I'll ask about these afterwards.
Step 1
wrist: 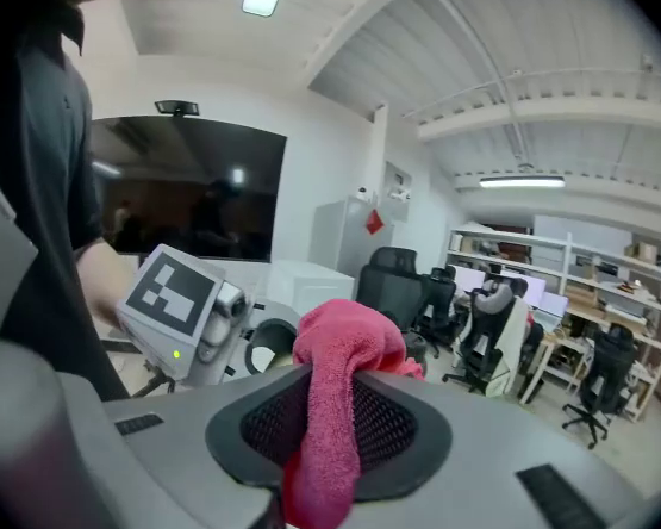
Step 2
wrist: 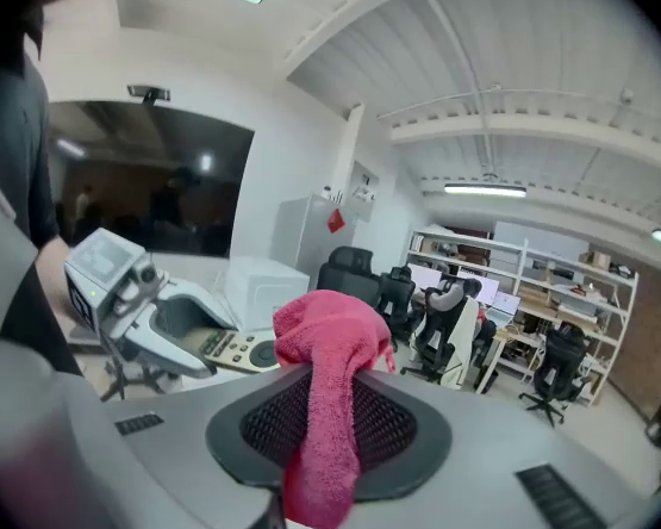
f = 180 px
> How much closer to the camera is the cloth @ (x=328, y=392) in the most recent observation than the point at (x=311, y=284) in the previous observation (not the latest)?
25.1 inches.
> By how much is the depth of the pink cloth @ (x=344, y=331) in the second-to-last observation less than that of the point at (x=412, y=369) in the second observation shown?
60.0 inches.
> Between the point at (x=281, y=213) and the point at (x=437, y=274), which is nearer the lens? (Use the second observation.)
The point at (x=281, y=213).
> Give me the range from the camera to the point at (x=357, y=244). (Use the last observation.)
Around 85.7 inches.
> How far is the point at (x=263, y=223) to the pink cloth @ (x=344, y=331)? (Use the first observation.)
Around 36.9 inches.
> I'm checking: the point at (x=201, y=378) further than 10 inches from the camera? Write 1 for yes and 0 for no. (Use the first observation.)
0
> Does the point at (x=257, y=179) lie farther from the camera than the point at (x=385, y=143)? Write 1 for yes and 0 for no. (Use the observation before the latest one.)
0
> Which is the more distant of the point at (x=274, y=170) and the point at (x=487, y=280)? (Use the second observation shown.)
The point at (x=487, y=280).
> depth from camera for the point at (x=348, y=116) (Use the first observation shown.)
Around 66.9 inches.
